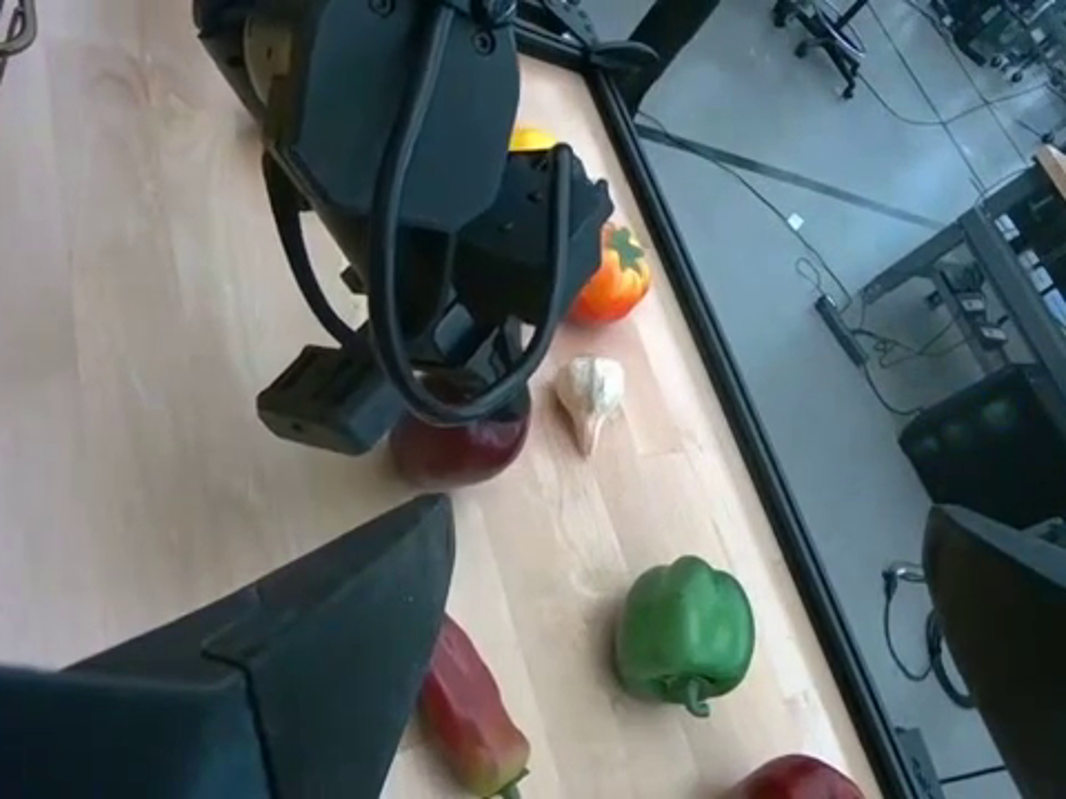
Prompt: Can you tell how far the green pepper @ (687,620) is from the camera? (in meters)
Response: 0.404 meters.

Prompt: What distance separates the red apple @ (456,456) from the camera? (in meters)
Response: 0.368 meters.

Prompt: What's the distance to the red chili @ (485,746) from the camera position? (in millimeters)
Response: 337 millimeters.

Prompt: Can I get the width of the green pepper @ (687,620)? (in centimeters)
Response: 7.8 centimeters.

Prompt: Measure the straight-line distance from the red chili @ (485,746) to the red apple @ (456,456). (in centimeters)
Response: 14.0 centimeters.

